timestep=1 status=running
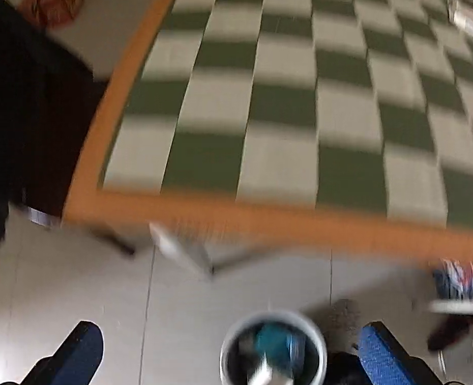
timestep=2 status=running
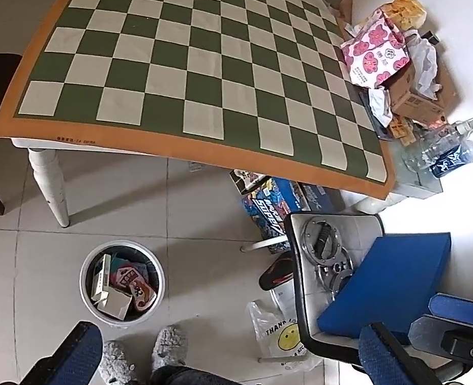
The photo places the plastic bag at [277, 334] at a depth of 1147mm.
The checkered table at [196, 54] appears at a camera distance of 625mm.
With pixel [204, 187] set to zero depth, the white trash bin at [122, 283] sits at -491mm.
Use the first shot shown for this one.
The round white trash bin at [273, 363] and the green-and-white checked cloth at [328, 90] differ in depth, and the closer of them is the green-and-white checked cloth.
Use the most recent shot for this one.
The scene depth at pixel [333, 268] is 938mm.
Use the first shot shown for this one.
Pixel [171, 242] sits 534mm from the camera.
